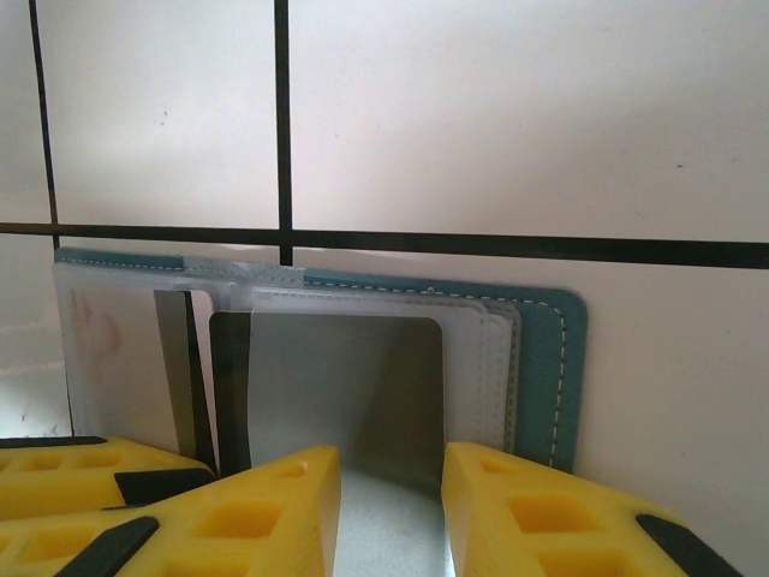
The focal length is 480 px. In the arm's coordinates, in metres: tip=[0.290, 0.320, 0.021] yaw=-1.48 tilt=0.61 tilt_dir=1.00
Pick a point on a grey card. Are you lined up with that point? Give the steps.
Grey card: at (353, 384)
Spot straight below the gripper: (407, 458)
Error right in the picture ≈ -0.012 m
Error up in the picture ≈ 0.015 m
Picture right, in the arm's axes = (cos(yaw), sin(yaw)) = (cos(-1.48), sin(-1.48)) = (0.091, -0.996)
Picture up, in the arm's axes = (-sin(yaw), cos(yaw)) = (0.996, 0.091)
Move = error right × picture right + error up × picture up = -0.012 × (0.091, -0.996) + 0.015 × (0.996, 0.091) = (0.014, 0.013) m
Target = tip + move = (0.290, 0.320) + (0.014, 0.013) = (0.304, 0.333) m
Distance to move = √(0.014² + 0.013²) = 0.019 m
Lined up (within 0.02 m)? 0.019 < 0.02, so yes
